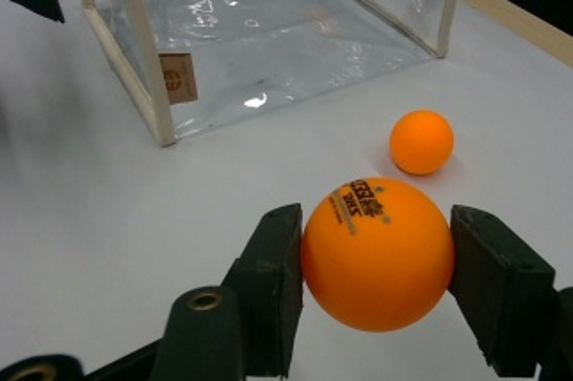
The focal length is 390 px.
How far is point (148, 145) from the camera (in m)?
0.253
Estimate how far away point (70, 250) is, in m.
0.202
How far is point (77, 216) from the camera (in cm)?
21.5
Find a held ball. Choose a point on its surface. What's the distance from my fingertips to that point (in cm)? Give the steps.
Where the fingertips would meet: pixel (375, 235), depth ≈ 11.2 cm
Held ball: pixel (378, 253), depth ≈ 6.9 cm
Forward = object depth − fingertip depth = 6.9 − 11.2 = -4.3 cm
Right of the fingertips ≈ -0.3 cm
Down from the fingertips ≈ 0.1 cm
Total distance = √(forward² + right² + down²) = √((-4.3)² + (-0.3)² + 0.1²) = 4.3 cm
